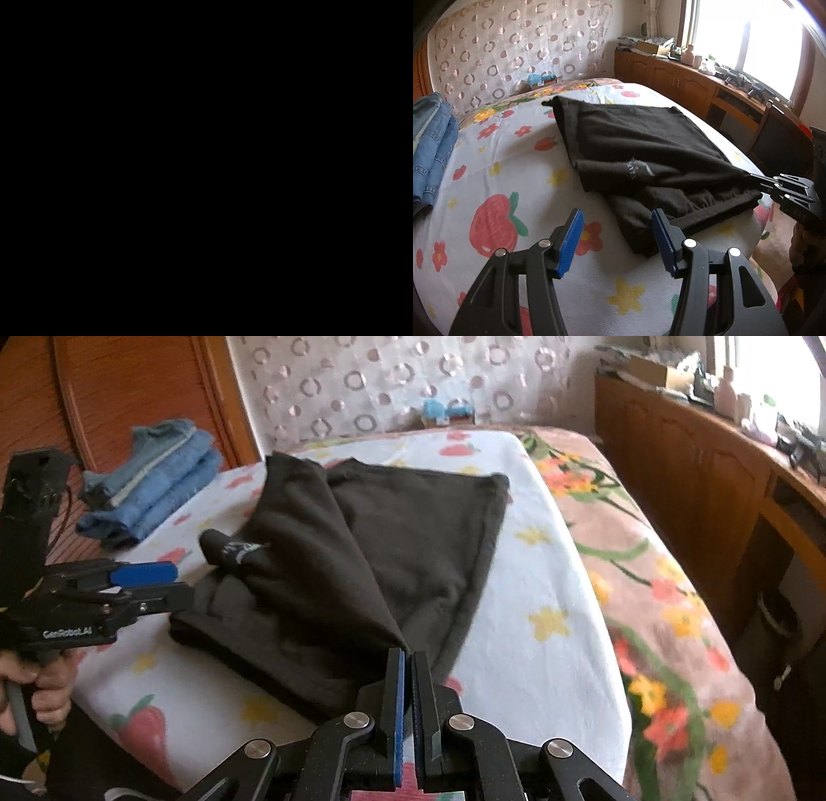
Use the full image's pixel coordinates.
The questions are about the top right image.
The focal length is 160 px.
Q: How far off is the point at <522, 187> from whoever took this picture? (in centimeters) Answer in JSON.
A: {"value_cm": 15.9}
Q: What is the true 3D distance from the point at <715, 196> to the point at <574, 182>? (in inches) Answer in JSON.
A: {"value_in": 6.3}
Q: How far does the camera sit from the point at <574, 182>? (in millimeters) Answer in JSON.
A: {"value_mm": 171}
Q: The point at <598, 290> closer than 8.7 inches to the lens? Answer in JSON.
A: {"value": true}
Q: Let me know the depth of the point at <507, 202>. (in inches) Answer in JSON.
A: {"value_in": 5.6}
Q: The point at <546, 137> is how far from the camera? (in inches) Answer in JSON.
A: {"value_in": 8.8}
